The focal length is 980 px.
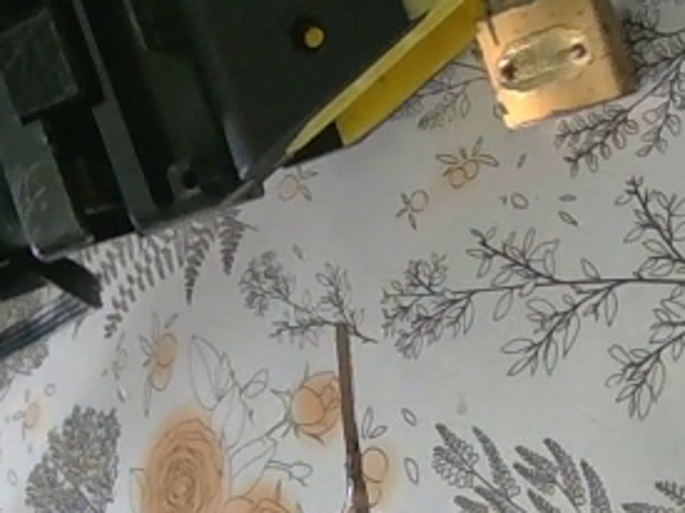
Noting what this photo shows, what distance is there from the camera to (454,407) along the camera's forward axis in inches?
8.60

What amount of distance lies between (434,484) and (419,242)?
0.188 feet

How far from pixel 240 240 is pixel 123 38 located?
0.136 meters

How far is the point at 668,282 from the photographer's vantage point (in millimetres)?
188

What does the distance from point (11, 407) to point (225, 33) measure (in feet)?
0.849

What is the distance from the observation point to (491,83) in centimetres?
21.2

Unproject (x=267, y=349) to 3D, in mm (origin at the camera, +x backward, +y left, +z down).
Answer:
(-270, 20, 25)

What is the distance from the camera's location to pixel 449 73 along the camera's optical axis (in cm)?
24.5

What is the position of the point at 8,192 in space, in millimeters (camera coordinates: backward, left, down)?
(-184, 63, -12)

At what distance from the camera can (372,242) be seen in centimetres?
25.0

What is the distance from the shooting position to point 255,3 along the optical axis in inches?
5.89

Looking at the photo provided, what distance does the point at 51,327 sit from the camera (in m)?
0.359

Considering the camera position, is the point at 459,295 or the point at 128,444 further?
the point at 128,444

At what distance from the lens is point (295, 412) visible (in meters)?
0.256

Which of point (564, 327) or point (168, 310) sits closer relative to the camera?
point (564, 327)

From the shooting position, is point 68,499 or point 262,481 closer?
point 262,481

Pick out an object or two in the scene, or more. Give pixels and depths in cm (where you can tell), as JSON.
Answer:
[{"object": "key", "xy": [349, 427]}, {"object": "padlock", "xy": [556, 51], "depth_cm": 20.1}]
